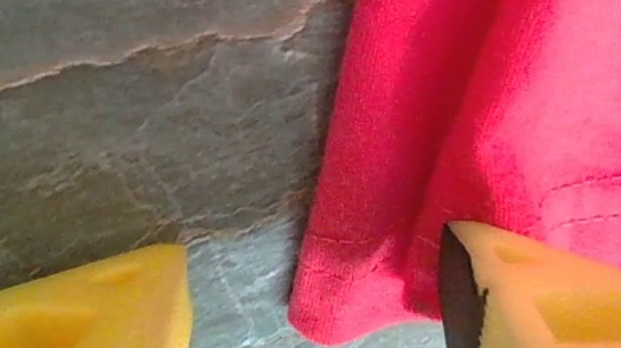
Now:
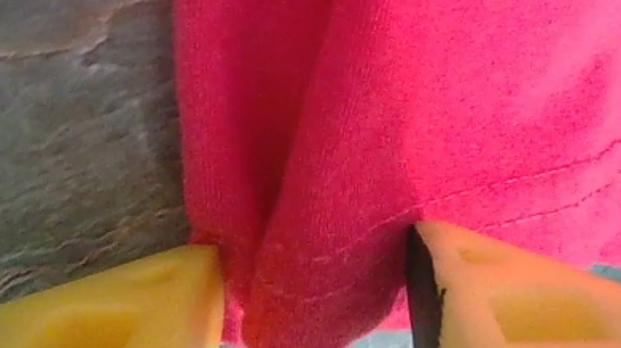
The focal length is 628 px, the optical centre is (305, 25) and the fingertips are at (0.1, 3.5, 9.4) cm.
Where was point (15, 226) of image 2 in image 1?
[204, 190]
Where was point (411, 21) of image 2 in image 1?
[553, 25]
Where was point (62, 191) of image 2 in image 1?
[246, 162]
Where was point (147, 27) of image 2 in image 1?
[335, 21]
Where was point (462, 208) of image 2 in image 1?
[575, 199]
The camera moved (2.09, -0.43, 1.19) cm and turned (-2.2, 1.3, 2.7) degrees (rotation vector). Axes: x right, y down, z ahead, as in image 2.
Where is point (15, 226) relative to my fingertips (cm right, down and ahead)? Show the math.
Same point in image 1: (204, 190)
Lens distortion: small
With the camera's turn undone = (204, 190) rotated by (2.2, -1.3, -2.7) degrees = (198, 170)
Disparity in x = 198 - 15 = 183 px
Pixels from centre = 198 - 305 = -107 px
Depth = (focal length * move right - pixels from centre * move ahead) / disparity = (628 * 2.09 - (-107) * 1.19) / 183 = (1312.52 - (-127.33)) / 183 = 1439.85 / 183 = 7.9 cm
Right of the camera = (x - centre x) * depth / focal length = (15 - 305) * 7.9 / 628 = -3.6 cm
Down from the camera = (y - centre y) * depth / focal length = (226 - 25) * 7.9 / 628 = 2.5 cm
From the fingertips = (right, down, depth) - fingertips = (-3.6, 2.5, 7.9) - (0.1, 3.5, 9.4) = (-3.7, -1.0, -1.5) cm
Between the fingers? maybe
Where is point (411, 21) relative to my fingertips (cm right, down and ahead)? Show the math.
Same point in image 1: (553, 25)
Lens distortion: small
With the camera's turn undone = (553, 25) rotated by (2.2, -1.3, -2.7) degrees = (536, -10)
Disparity in x = 536 - 411 = 125 px
Pixels from centre = 536 - 305 = 231 px
Depth = (focal length * move right - pixels from centre * move ahead) / disparity = (628 * 2.09 - 231 * 1.19) / 125 = (1312.52 - 274.89) / 125 = 1037.63 / 125 = 8.3 cm
Right of the camera = (x - centre x) * depth / focal length = (411 - 305) * 8.3 / 628 = 1.4 cm
Down from the camera = (y - centre y) * depth / focal length = (21 - 25) * 8.3 / 628 = -0.1 cm
From the fingertips = (right, down, depth) - fingertips = (1.4, -0.1, 8.3) - (0.1, 3.5, 9.4) = (1.3, -3.6, -1.1) cm
Between the fingers? no
